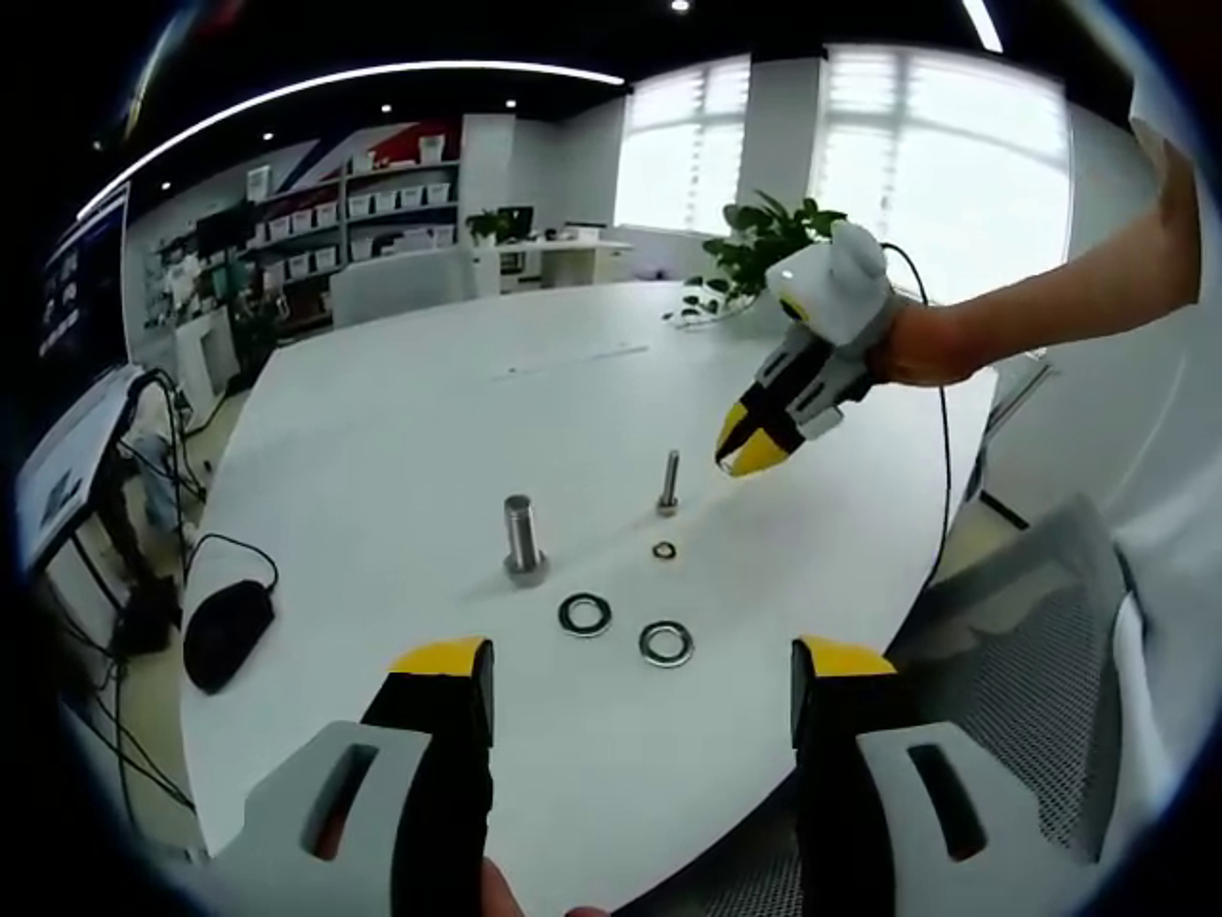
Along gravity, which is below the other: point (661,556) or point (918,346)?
point (661,556)
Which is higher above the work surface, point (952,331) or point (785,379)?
point (952,331)
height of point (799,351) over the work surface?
6.1in
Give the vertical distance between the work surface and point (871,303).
8.3in
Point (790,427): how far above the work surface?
4.3in
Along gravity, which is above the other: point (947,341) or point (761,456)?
point (947,341)
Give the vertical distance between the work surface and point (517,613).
0.0in
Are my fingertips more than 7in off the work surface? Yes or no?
no
